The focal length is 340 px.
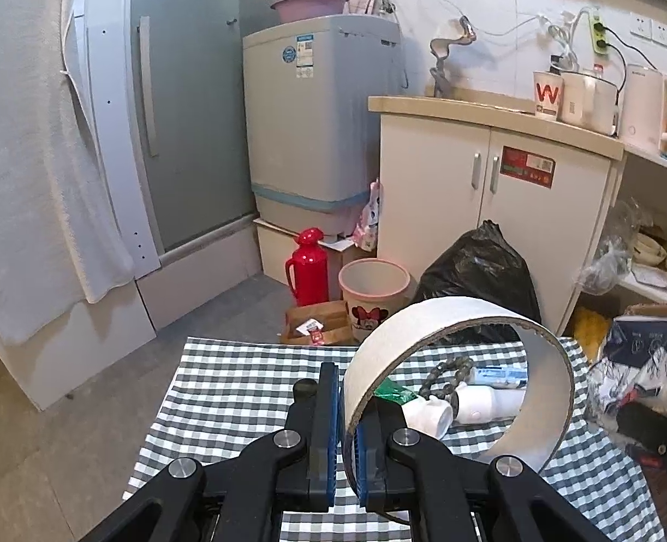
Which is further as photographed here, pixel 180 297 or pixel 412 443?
pixel 180 297

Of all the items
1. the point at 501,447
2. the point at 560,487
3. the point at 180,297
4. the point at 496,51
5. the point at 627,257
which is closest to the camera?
the point at 501,447

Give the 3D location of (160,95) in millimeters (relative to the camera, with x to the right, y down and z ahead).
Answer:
(-596, -609, 935)

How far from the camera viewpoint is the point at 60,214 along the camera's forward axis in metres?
0.74

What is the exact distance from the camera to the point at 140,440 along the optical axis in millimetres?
810

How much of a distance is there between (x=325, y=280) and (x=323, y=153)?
42.7 centimetres

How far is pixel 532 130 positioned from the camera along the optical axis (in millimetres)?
673

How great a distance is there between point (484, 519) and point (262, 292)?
1434 millimetres

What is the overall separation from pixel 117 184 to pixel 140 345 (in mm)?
626

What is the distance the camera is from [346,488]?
26.8 centimetres

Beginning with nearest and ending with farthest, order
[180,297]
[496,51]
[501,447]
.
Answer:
[501,447], [496,51], [180,297]

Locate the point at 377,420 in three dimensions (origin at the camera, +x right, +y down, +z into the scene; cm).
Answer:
(1.2, 4.1, 8.5)

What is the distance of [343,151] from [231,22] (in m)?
0.74

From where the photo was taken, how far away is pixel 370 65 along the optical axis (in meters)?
0.98

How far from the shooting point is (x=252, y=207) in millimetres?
1436

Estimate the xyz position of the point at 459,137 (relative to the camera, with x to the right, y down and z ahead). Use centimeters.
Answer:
(34.2, -37.1, 82.9)

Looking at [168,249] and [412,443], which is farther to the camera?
[168,249]

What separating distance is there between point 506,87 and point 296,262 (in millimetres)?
1004

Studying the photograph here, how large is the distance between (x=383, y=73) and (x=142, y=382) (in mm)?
1387

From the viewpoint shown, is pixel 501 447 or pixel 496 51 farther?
pixel 496 51

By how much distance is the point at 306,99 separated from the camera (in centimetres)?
96.8

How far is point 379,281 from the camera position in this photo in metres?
1.17

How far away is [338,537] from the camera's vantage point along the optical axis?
22.5 centimetres
